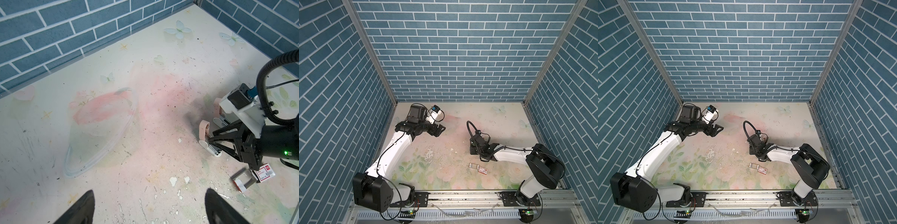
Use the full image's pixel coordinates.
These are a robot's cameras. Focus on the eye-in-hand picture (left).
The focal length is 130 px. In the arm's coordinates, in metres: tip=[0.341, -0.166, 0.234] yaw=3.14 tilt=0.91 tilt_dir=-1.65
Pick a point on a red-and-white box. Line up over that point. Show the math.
Red-and-white box: at (264, 173)
Where the gripper would land: (138, 188)
Offset right in the picture ≈ 0.328 m
Offset up in the picture ≈ 0.029 m
Picture right, in the arm's axes = (cos(yaw), sin(yaw)) = (cos(3.14), sin(3.14)) = (-1.000, 0.002)
Picture up, in the arm's axes = (-sin(yaw), cos(yaw)) = (-0.002, -1.000)
Move = offset right · picture right + offset up · picture up = 0.328 · (-1.000, 0.002) + 0.029 · (-0.002, -1.000) = (-0.328, -0.028) m
Goal = tip + move = (0.341, -0.166) + (-0.328, -0.028) = (0.013, -0.194) m
Distance to move = √((-0.328)² + (-0.028)²) = 0.329 m
Lined up to begin with (within 0.02 m)? 0.329 ≥ 0.02, so no
